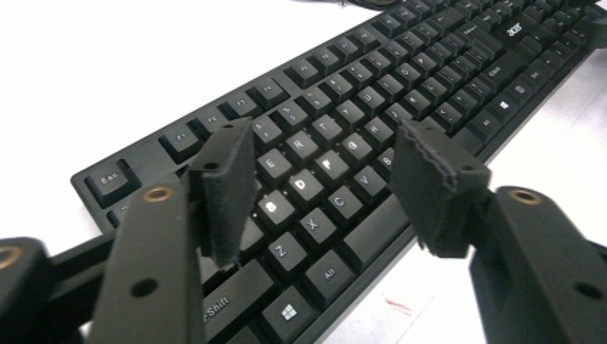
Of the surface at <337, 220> and the surface at <66, 26>, the shallower in depth is the surface at <337, 220>.
The vector from the surface at <216, 49> to the surface at <166, 46> has a length of 3.4 centimetres.
In this photo, of the surface at <10, 88> and the surface at <477, 174>, the more distant one is the surface at <10, 88>.
The distance between the camera and the surface at <166, 46> comes out to 21.7 centimetres.
A string stretched from the surface at <138, 165> to the surface at <66, 26> would measure 14.2 centimetres.
Measured in 3D, the distance from the surface at <10, 88> to the surface at <477, 174> is 24.7 centimetres.
